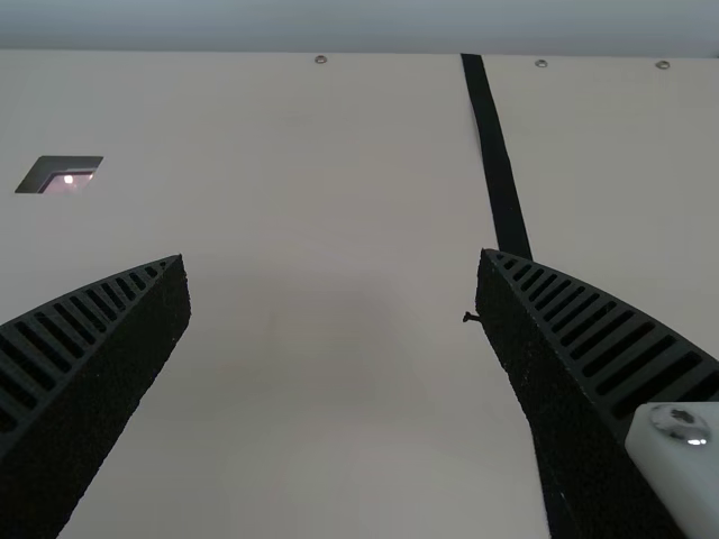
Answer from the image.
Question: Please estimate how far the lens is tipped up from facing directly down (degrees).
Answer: 37 deg.

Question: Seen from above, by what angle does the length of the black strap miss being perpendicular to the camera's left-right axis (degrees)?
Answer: 3 deg.

